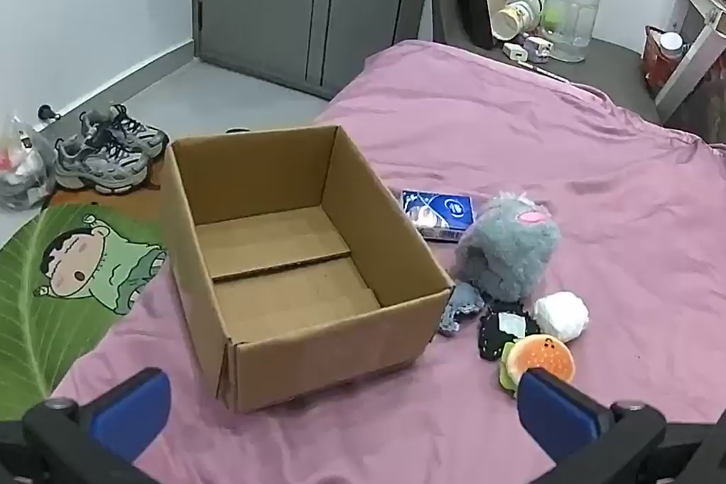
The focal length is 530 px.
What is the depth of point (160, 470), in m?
0.340
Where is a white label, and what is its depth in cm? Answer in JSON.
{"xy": [511, 323], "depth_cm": 43.3}
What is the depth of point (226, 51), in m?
1.708
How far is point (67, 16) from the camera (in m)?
1.177
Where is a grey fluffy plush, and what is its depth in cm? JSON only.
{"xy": [503, 255], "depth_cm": 42.7}
